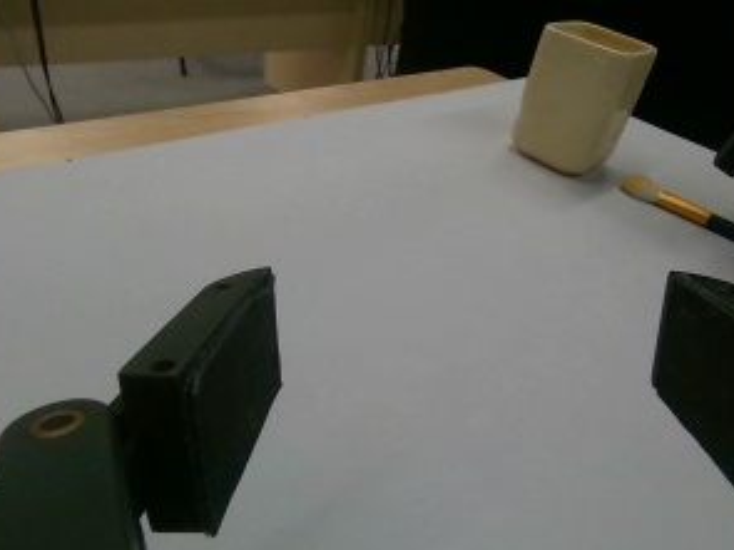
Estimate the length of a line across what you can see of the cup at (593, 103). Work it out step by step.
True size ~ 9.5 cm
Endpoints: (529, 78), (629, 117)
Size in pixels = sqrt((629 - 529)**2 + (117 - 78)**2) = 107 px
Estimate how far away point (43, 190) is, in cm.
33.2
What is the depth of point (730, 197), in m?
0.515
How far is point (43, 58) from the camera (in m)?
1.335
